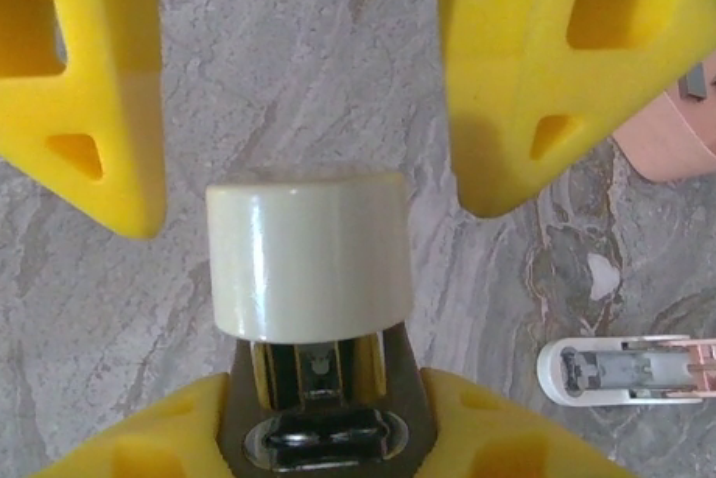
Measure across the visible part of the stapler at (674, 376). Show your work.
Actual size: about 2.7 cm
Endpoints: (673, 336), (675, 404)
Size in pixels = sqrt((675 - 673)^2 + (404 - 336)^2) = 68 px
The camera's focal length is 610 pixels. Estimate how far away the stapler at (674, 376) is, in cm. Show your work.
Depth = focal length * actual size / size in pixels = 610 * 2.7 / 68 = 24.2 cm
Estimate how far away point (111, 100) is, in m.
0.062
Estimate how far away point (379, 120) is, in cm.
26.6
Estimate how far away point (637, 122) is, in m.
0.283
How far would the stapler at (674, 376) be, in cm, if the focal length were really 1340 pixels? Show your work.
Depth = focal length * actual size / size in pixels = 1340 * 2.7 / 68 = 53.2 cm
